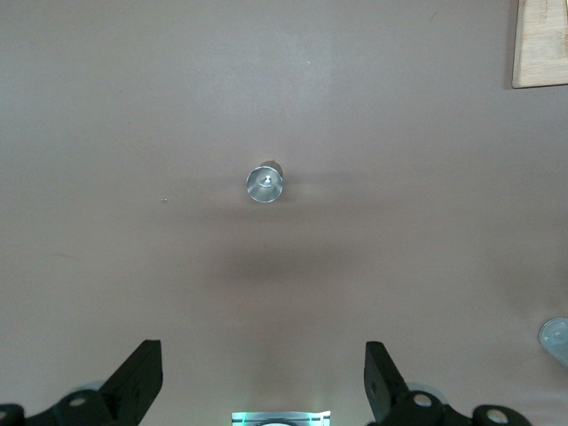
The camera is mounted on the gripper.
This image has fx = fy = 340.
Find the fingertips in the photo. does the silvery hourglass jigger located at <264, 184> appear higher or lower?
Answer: higher
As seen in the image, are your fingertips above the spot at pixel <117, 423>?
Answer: yes
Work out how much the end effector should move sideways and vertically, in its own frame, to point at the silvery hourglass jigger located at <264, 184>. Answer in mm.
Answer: 20 to the left, 80 up
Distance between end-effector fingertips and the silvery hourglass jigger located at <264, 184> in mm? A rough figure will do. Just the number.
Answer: 319
